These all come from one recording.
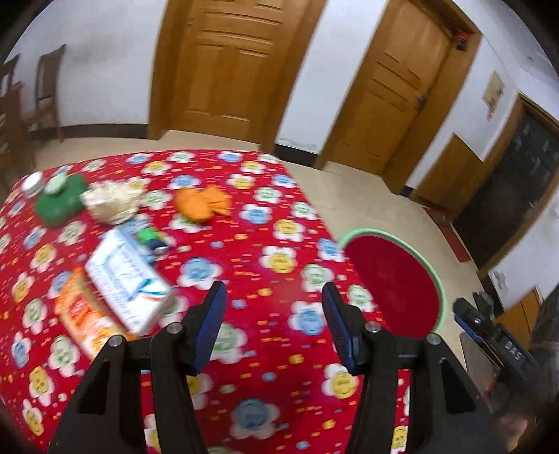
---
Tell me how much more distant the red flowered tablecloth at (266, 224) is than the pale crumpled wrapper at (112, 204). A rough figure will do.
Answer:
Something like 91 mm.
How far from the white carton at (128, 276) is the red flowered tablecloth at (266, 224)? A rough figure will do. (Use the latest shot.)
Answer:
My estimate is 174 mm.
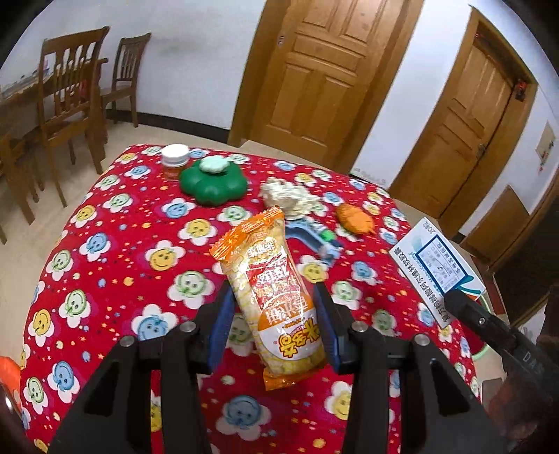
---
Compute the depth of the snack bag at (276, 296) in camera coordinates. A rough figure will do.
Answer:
Close to 107 mm.
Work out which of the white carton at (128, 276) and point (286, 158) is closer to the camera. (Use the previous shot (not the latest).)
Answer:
Looks like the white carton at (128, 276).
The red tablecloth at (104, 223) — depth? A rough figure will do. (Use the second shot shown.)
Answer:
That's 194 mm.
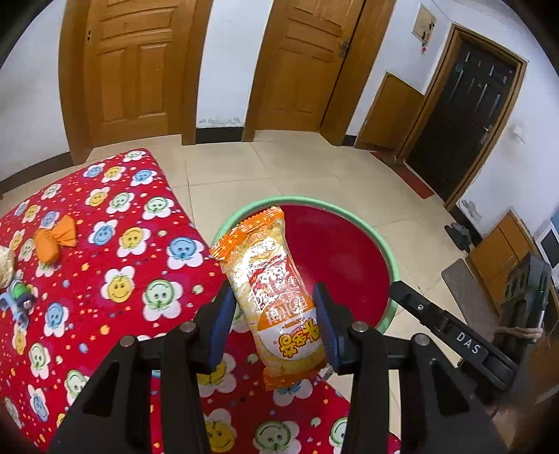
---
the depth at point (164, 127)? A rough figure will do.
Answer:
Approximately 1331 mm.
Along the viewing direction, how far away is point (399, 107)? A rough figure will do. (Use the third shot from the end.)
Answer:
1472 mm from the camera.
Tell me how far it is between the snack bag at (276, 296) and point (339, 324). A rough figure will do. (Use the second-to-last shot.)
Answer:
Around 37 mm, point to point.
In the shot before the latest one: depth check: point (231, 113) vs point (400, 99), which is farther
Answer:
point (231, 113)
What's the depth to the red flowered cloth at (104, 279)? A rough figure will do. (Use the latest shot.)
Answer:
It's roughly 149 mm from the lens.
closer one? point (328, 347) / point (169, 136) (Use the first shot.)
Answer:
The nearer one is point (328, 347).
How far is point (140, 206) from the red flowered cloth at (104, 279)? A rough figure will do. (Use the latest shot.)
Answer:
I'd say 99 mm.
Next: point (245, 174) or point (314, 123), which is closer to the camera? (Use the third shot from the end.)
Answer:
Point (245, 174) sits closer.
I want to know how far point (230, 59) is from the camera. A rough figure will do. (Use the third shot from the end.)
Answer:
Its depth is about 1144 mm.
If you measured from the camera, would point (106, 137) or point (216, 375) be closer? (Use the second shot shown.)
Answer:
Closer: point (216, 375)
